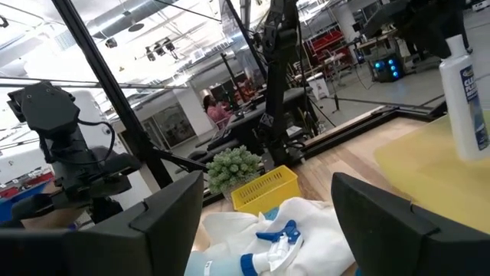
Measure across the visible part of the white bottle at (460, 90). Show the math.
Physical span ≈ 18.3 cm
Edges: (449, 38), (476, 159)
Apparent span = √((476 − 449)² + (159 − 38)²) = 124 px
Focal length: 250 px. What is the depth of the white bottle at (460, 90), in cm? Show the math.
Depth = focal length × physical span / apparent span = 250 × 18.3 / 124 = 36.9 cm
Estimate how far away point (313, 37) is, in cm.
476.1
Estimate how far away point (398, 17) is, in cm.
35.5
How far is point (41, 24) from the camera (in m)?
3.195
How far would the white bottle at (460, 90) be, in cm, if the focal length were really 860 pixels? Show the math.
Depth = focal length × physical span / apparent span = 860 × 18.3 / 124 = 126.9 cm
